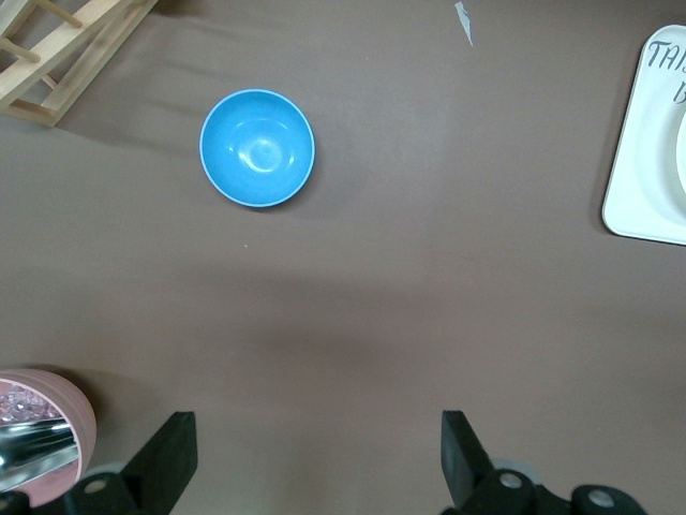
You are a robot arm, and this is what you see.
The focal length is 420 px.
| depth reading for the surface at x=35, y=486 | 0.559 meters |
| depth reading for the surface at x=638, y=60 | 0.527 meters |
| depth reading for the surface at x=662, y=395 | 0.601 meters |
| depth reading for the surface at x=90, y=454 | 0.543 meters |
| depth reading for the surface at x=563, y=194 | 0.552 meters |
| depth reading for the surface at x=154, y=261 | 0.557 meters |
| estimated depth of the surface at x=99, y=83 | 0.519 meters |
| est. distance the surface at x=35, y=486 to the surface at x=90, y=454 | 0.098 meters |
